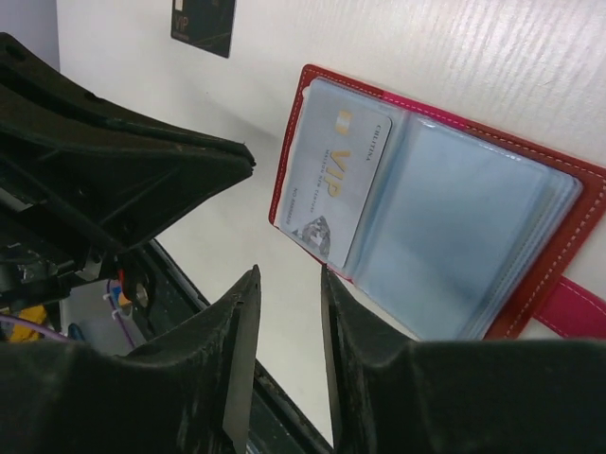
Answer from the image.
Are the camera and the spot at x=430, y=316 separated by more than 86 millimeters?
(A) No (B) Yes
(B) Yes
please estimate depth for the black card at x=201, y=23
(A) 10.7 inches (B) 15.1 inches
(A) 10.7 inches
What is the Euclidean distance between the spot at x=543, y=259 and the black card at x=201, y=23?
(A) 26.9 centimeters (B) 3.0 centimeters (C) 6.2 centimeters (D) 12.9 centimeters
(A) 26.9 centimeters
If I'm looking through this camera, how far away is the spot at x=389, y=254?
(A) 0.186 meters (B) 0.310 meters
(A) 0.186 meters
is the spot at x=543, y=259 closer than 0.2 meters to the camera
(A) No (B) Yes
(B) Yes
